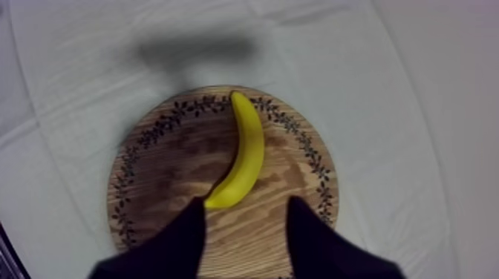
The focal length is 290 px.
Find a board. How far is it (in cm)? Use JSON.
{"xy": [171, 171], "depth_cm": 34.4}
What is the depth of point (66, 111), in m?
0.308
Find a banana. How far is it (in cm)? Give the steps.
Location: (249, 156)
Endpoints: (228, 207), (252, 104)
Apparent size = √((252 − 228)² + (207 − 104)²) = 106 px
Physical size ≈ 12.6 cm
Distance = focal length × physical size ÷ apparent size = 290 × 12.6 ÷ 106 = 34.5 cm
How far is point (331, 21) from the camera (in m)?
0.401
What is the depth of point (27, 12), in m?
0.286
